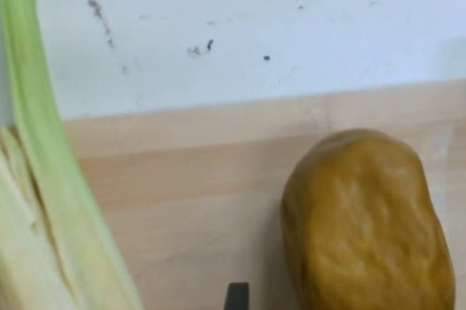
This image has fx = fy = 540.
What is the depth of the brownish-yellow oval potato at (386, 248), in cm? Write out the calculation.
Actual span ≈ 6.1 cm
Opposite edges: (292, 276), (443, 232)
Span in pixels = √((443 − 292)² + (276 − 232)²) = 157 px
Distance = focal length × actual span / span in pixels = 540 × 6.1 / 157 = 21.0 cm
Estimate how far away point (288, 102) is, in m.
0.288
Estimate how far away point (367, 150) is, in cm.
22.4
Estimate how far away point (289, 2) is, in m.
0.311
